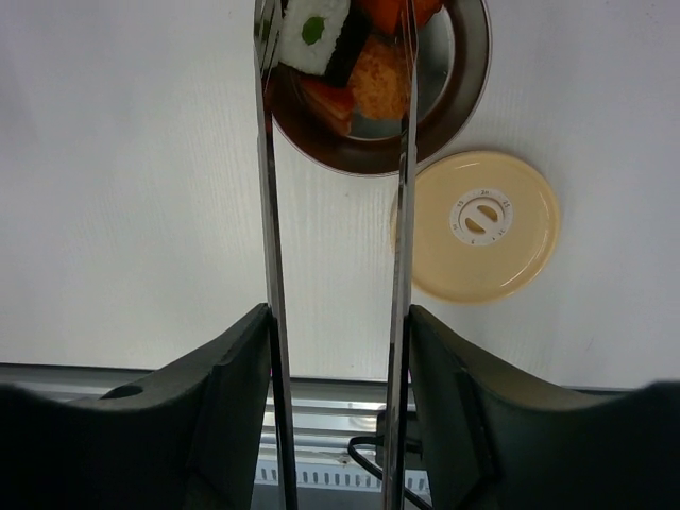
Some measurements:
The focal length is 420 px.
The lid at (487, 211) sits 6.9 inches from the gripper's fingertips.
